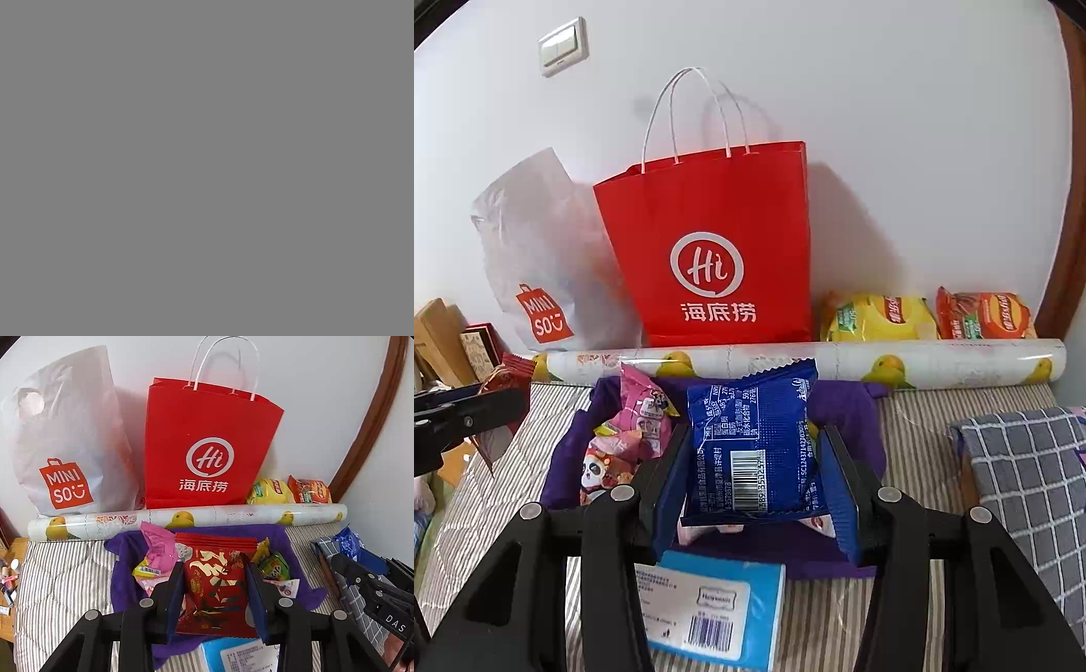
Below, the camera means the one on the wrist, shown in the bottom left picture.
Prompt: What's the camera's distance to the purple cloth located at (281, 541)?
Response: The depth is 37.8 cm.

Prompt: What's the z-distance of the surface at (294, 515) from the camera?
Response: 42.0 cm, roughly.

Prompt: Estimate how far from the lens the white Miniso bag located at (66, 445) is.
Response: Looks like 20.1 cm.

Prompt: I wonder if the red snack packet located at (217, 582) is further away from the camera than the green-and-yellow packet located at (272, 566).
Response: No

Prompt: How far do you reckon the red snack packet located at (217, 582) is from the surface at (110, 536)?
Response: About 28.0 cm apart.

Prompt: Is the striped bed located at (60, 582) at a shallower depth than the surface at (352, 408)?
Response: Yes

